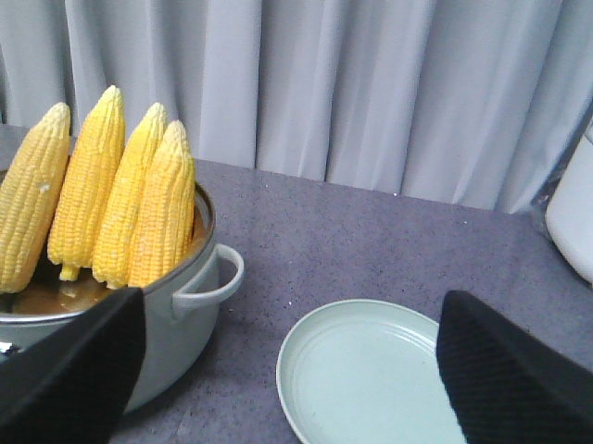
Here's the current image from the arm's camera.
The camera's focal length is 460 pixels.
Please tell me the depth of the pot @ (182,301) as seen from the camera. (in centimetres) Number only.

34.5

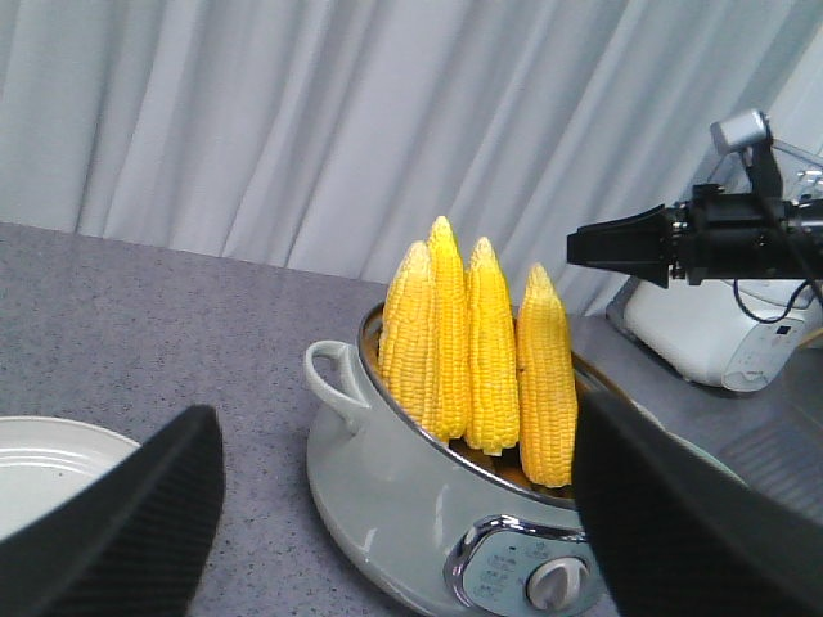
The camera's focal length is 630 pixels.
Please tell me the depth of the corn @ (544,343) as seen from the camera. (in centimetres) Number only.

51.4

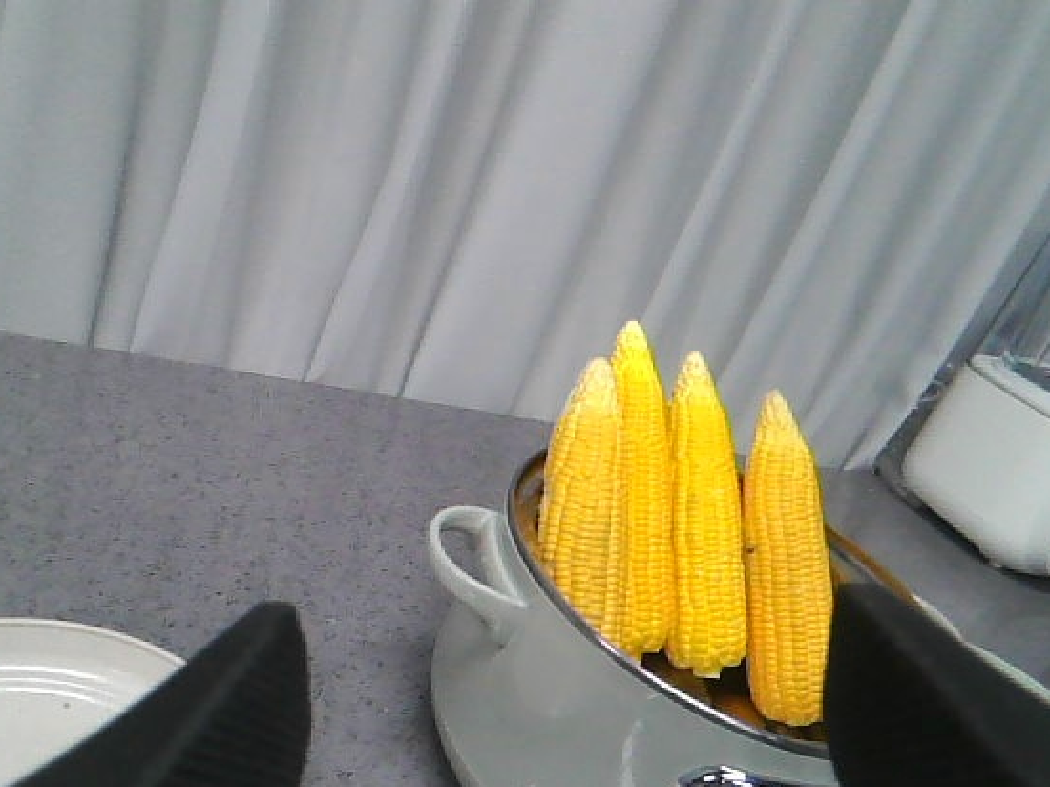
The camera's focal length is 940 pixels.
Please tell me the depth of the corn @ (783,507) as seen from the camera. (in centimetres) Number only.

51.4

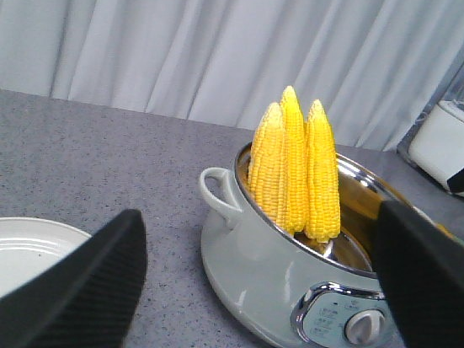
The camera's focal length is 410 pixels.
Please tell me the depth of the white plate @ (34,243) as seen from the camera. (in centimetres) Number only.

41.7

